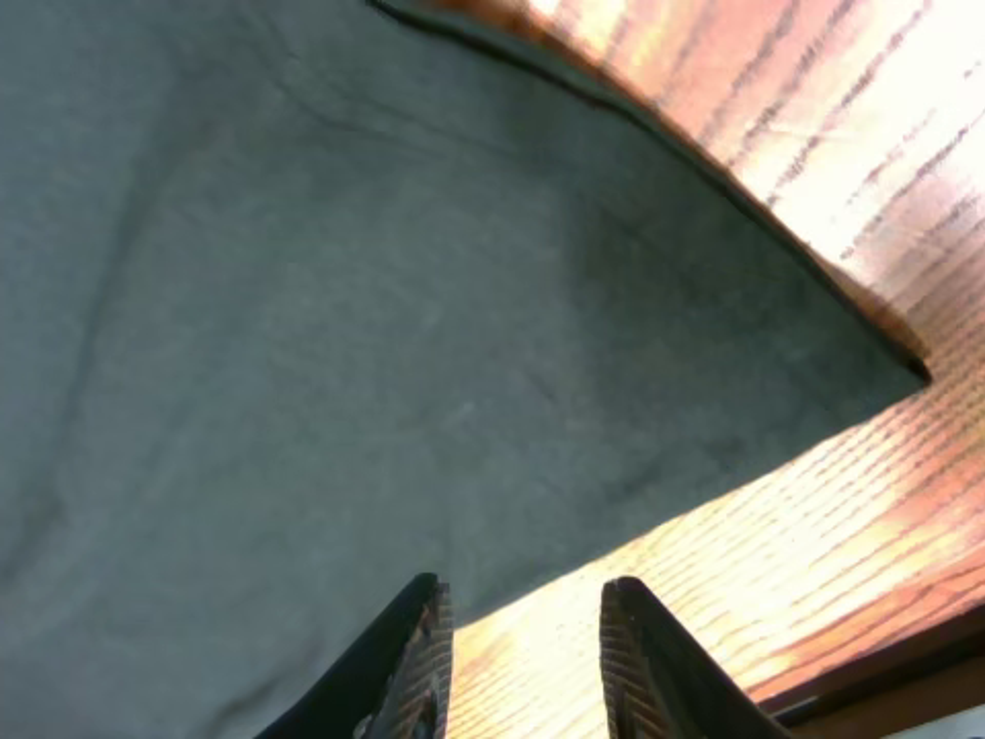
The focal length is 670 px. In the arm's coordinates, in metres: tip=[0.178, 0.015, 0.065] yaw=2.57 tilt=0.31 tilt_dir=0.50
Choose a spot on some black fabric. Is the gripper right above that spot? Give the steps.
Black fabric: pixel (339, 327)
Spot straight below the gripper: (576, 307)
Error right in the picture ~ -0.059 m
Error up in the picture ~ -0.014 m
Picture right, in the arm's axes = (cos(yaw), sin(yaw)) = (cos(2.57), sin(2.57)) = (-0.841, 0.541)
Picture up, in the arm's axes = (-sin(yaw), cos(yaw)) = (-0.541, -0.841)
Move = error right * picture right + error up * picture up = -0.059 * (-0.841, 0.541) + (-0.014) * (-0.541, -0.841) = (0.057, -0.020) m
New position = tip + move = (0.178, 0.015) + (0.057, -0.020) = (0.235, -0.005) m
Distance to move = sqrt(0.057**2 + (-0.020)**2) = 0.060 m
Lined up (within 0.02 m)? 0.060 >= 0.02, so no
